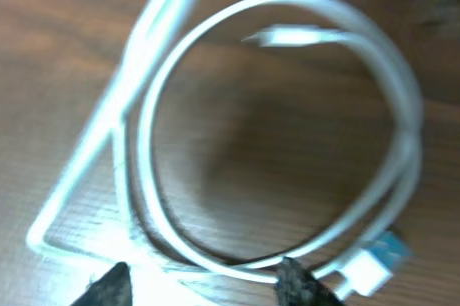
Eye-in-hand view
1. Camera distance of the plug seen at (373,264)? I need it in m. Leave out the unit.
0.138
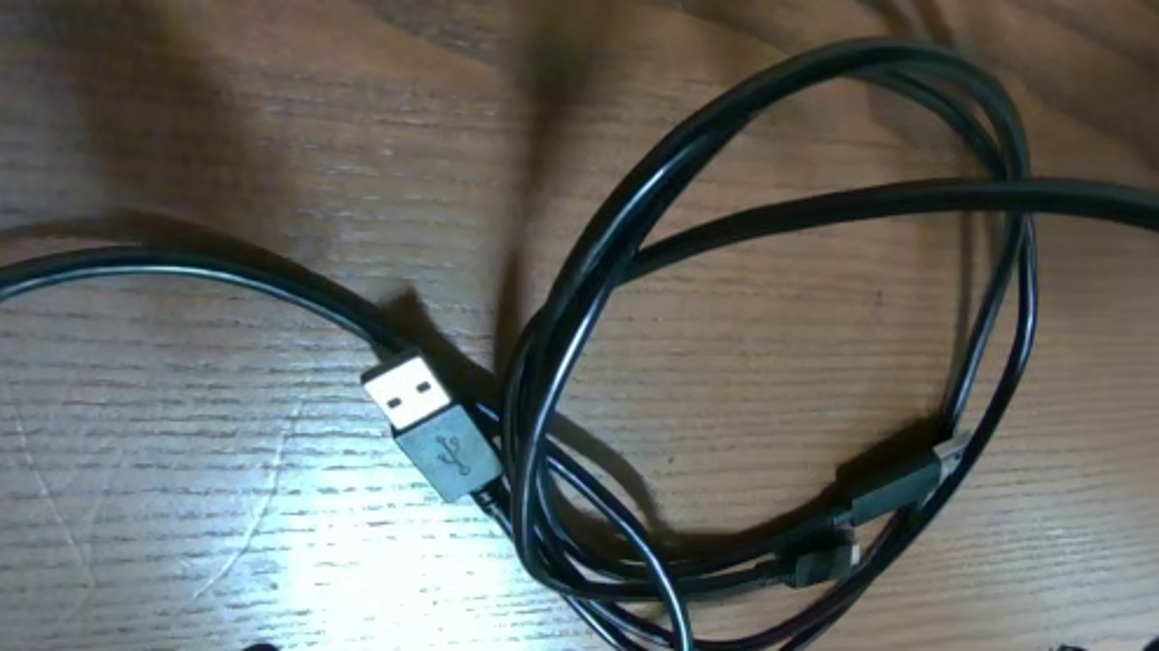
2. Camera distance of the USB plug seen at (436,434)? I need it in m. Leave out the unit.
0.148
